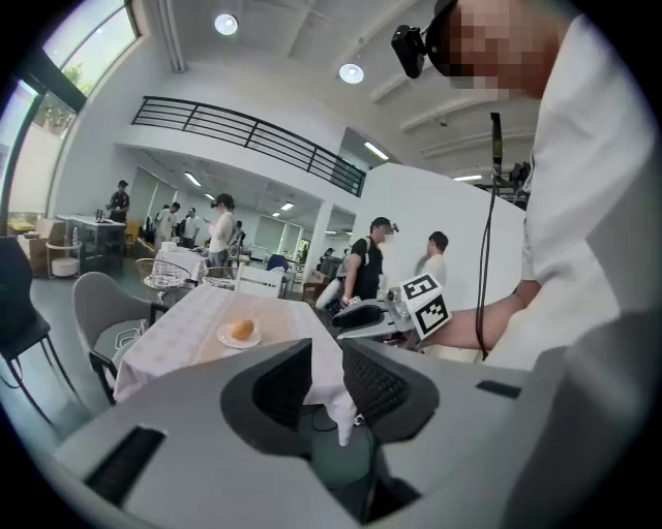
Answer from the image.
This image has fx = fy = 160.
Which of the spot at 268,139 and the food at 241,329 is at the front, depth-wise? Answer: the food at 241,329
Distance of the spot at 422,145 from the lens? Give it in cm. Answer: roughly 475 cm
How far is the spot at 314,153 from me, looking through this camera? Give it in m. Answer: roughly 3.39 m
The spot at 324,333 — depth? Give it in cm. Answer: roughly 71 cm
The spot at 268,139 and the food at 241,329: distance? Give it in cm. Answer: roughly 395 cm
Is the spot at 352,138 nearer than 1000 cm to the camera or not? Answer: yes
